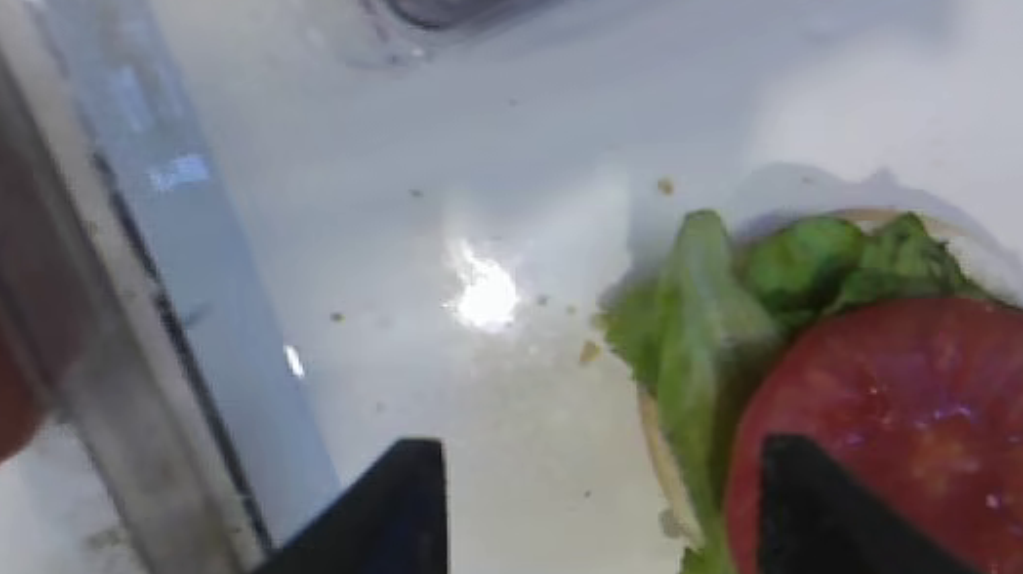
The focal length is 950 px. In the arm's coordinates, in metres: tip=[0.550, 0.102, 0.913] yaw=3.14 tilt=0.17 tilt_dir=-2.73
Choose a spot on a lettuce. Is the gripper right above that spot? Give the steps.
Lettuce: pixel (701, 340)
Spot straight below the gripper: (537, 308)
Offset right in the picture ≈ 0.026 m
Offset up in the picture ≈ 0.003 m
Picture right, in the arm's axes = (cos(yaw), sin(yaw)) = (cos(3.14), sin(3.14)) = (-1.000, 0.002)
Picture up, in the arm's axes = (-sin(yaw), cos(yaw)) = (-0.002, -1.000)
Move = offset right × picture right + offset up × picture up = 0.026 × (-1.000, 0.002) + 0.003 × (-0.002, -1.000) = (-0.026, -0.003) m
Target = tip + move = (0.550, 0.102) + (-0.026, -0.003) = (0.524, 0.099) m
Distance to move = √((-0.026)² + (-0.003)²) = 0.026 m
Lined up (within 0.02 m)? 0.026 ≥ 0.02, so no
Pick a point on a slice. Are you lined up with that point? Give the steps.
Slice: pixel (916, 440)
Spot straight below the gripper: (537, 308)
Offset right in the picture ≈ 0.063 m
Offset up in the picture ≈ -0.015 m
Picture right, in the arm's axes = (cos(yaw), sin(yaw)) = (cos(3.14), sin(3.14)) = (-1.000, 0.002)
Picture up, in the arm's axes = (-sin(yaw), cos(yaw)) = (-0.002, -1.000)
Move = offset right × picture right + offset up × picture up = 0.063 × (-1.000, 0.002) + (-0.015) × (-0.002, -1.000) = (-0.063, 0.015) m
Target = tip + move = (0.550, 0.102) + (-0.063, 0.015) = (0.487, 0.117) m
Distance to move = √((-0.063)² + 0.015²) = 0.065 m
Lined up (within 0.02 m)? 0.065 ≥ 0.02, so no
